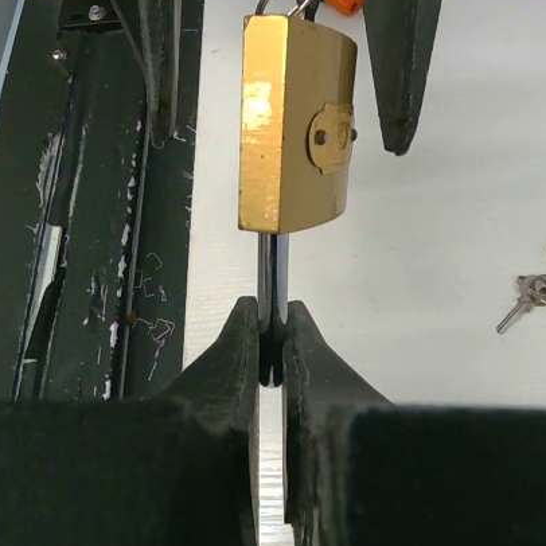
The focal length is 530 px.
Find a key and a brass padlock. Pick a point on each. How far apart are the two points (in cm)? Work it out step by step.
Key: pixel (542, 289), depth ≈ 31.1 cm
Brass padlock: pixel (296, 61), depth ≈ 9.5 cm
Difference in the image plane ≈ 16.5 cm
Depth difference = 31.1 - 9.5 = 21.6 cm
Distance = √(difference in the image plane² + depth difference²) = √(16.5² + 21.6²) = 27.2 cm
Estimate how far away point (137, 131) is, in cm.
39.8
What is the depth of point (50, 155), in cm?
39.1
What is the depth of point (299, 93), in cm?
9.6
